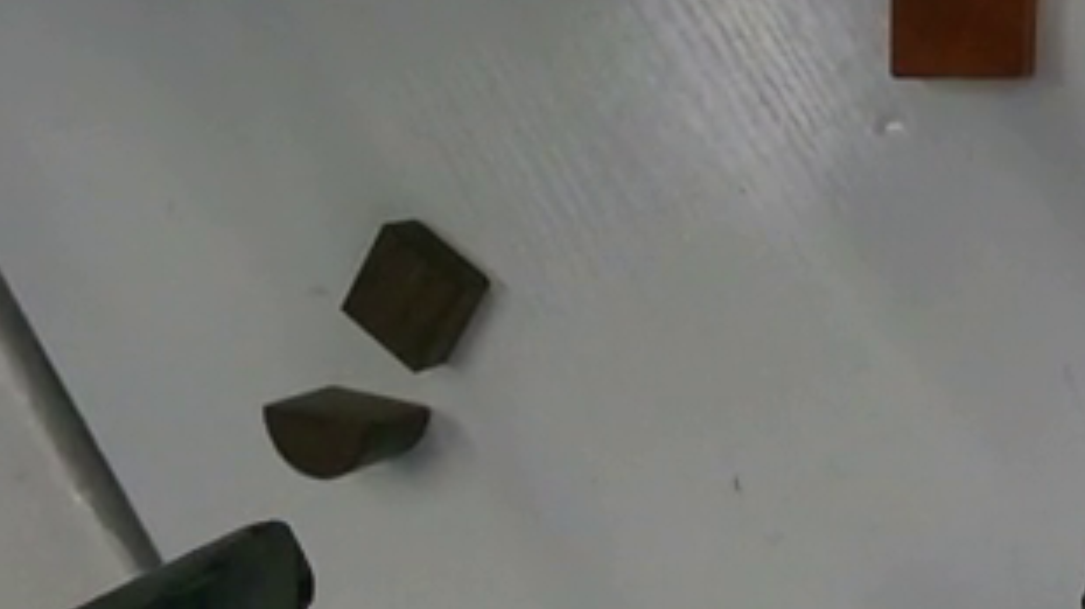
The real width of the small dark brown wooden cube is roughly 3.3 centimeters.
Measured in 3D, the distance from the reddish-brown square wooden block at (960, 5) to the small dark brown wooden cube at (411, 292) is 16.3 centimeters.
